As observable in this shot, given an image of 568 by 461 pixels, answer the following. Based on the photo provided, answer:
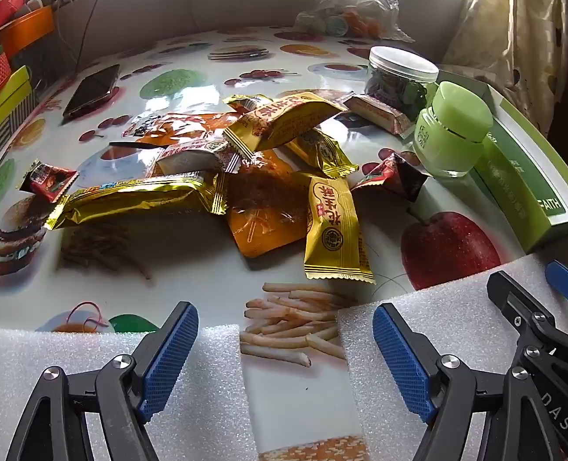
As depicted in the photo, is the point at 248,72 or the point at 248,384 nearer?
the point at 248,384

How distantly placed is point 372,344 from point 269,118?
135 mm

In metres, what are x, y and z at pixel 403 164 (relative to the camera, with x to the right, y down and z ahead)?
(0.077, -0.043, 0.158)

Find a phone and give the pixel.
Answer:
(92, 89)

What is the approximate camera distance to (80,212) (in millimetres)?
138

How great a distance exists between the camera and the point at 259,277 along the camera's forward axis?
0.450 feet

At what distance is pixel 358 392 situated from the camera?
0.102m

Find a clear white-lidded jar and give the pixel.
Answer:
(400,73)

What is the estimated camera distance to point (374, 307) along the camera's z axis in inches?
4.83

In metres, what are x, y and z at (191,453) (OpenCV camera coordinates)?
(-0.039, 0.094, 0.080)

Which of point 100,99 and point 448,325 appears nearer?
point 448,325

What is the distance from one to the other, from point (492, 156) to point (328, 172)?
6.07 inches

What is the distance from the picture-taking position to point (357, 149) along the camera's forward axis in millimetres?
200

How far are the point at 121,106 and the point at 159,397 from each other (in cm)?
31.3

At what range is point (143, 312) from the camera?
12.2cm

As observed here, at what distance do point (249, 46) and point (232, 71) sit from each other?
0.423 ft

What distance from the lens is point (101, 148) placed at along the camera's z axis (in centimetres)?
20.3

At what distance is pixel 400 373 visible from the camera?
0.259 feet

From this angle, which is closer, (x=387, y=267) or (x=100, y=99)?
(x=387, y=267)
